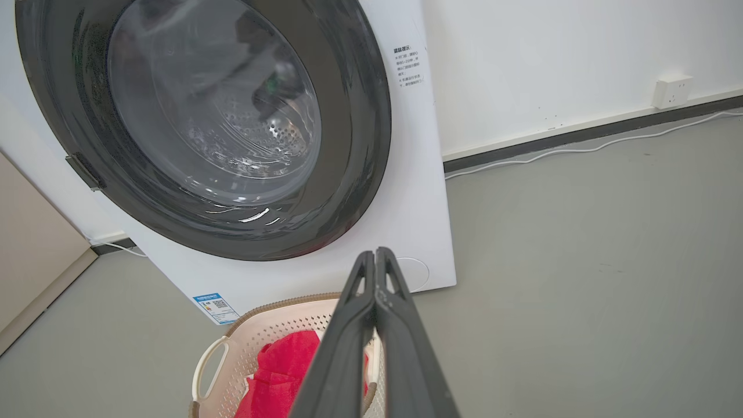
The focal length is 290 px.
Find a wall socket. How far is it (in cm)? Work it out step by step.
Location: (670, 92)
Endpoints: (668, 108), (675, 75)
Span in the image = sqrt((675 - 668)^2 + (108 - 75)^2) = 34 px
True span ≈ 11.9 cm
Distance from the camera = focal length * true span / span in the image = 290 * 11.9 / 34 = 101.5 cm
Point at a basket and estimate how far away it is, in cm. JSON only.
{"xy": [273, 325], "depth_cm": 63.1}
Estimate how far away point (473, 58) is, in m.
1.004
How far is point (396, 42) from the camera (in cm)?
37.8
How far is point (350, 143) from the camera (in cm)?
42.8
